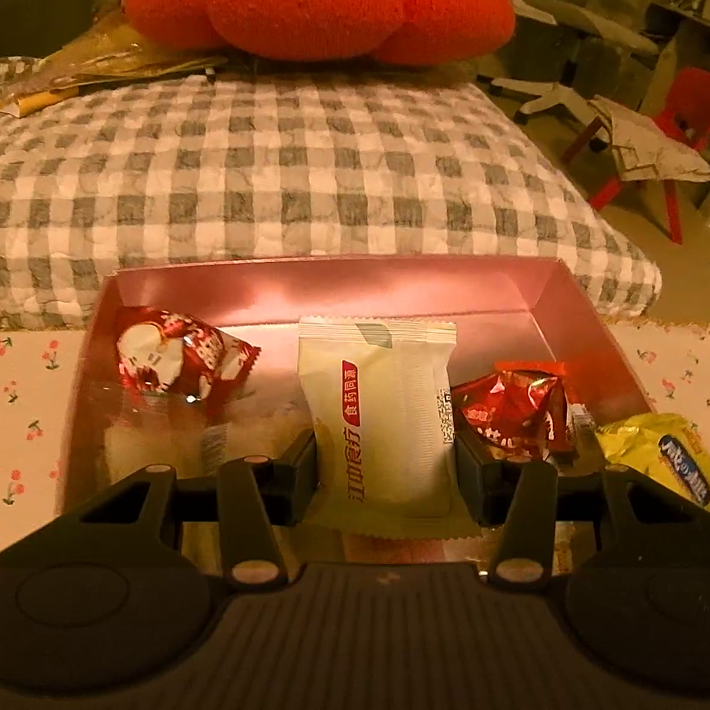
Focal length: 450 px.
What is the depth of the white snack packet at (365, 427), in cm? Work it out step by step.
True span: about 4.7 cm
Edges: (314, 430), (452, 423)
Apparent span = sqrt((452 - 314)^2 + (430 - 423)^2) = 138 px
Distance = focal length * true span / apparent span = 450 * 4.7 / 138 = 15.3 cm
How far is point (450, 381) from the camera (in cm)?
23.8
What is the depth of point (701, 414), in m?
0.254
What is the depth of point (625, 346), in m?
0.284
